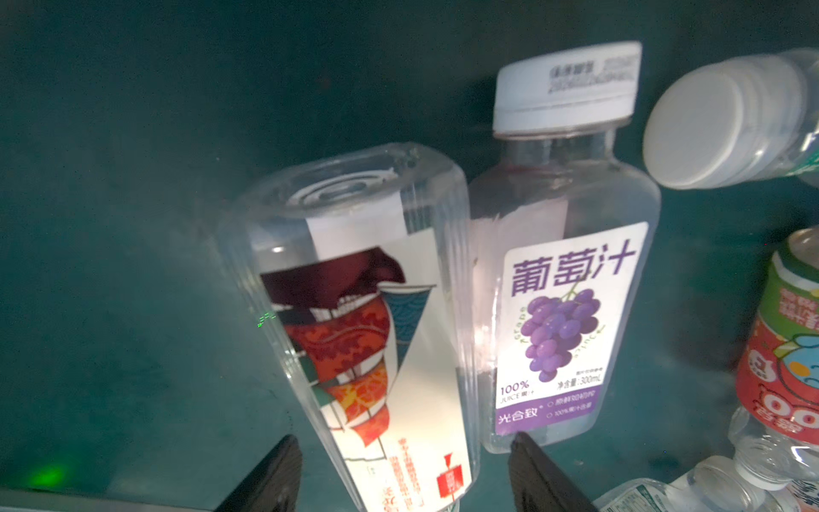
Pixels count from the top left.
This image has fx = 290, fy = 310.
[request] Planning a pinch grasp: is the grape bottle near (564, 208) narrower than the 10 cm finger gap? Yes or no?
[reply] yes
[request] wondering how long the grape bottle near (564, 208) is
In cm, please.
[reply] 15.7 cm
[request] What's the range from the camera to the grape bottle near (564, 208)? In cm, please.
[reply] 9.4 cm
